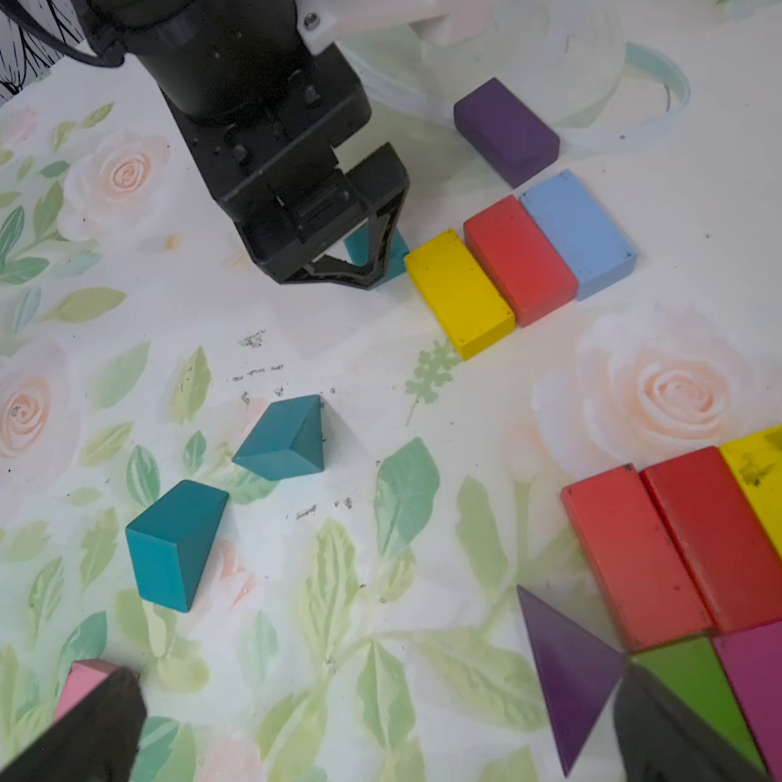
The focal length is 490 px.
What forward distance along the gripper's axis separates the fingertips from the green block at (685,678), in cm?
I'd say 5.3 cm.
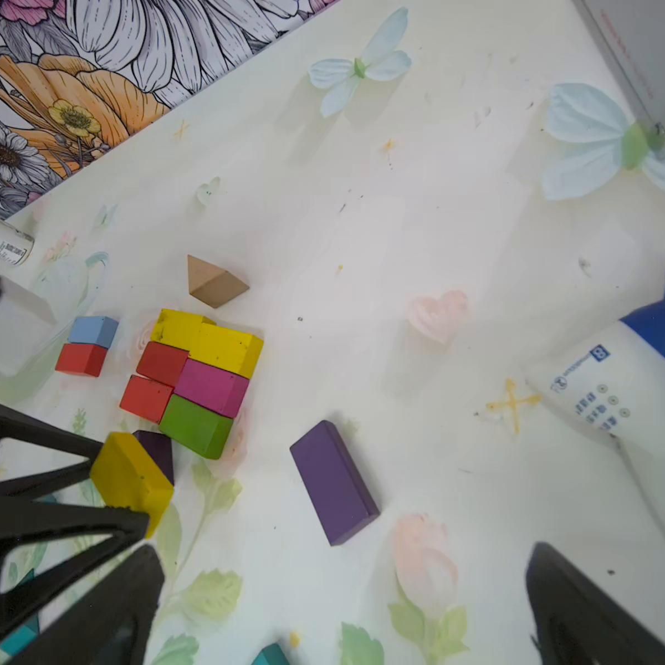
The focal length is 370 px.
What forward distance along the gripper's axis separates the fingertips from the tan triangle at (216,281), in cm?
I'd say 23.1 cm.
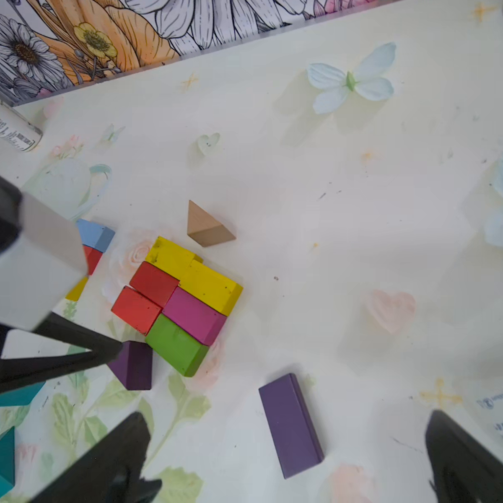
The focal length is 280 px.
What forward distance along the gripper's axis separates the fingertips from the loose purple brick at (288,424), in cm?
I'd say 7.5 cm.
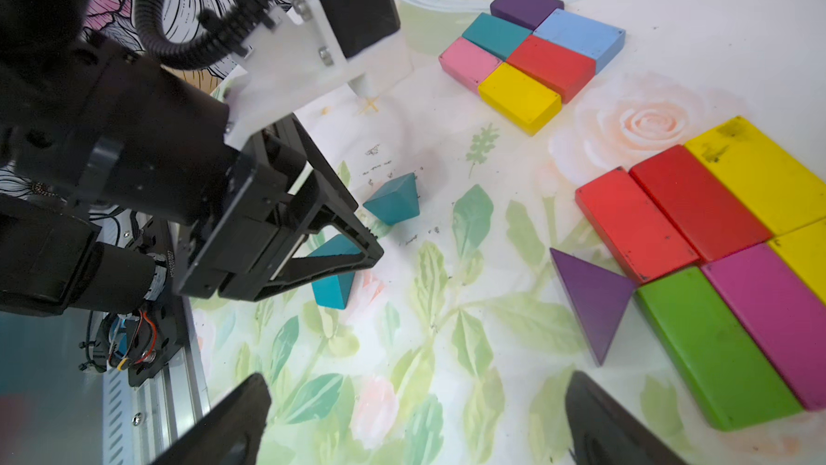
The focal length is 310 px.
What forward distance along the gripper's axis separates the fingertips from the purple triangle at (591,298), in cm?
I'd say 5.7 cm.
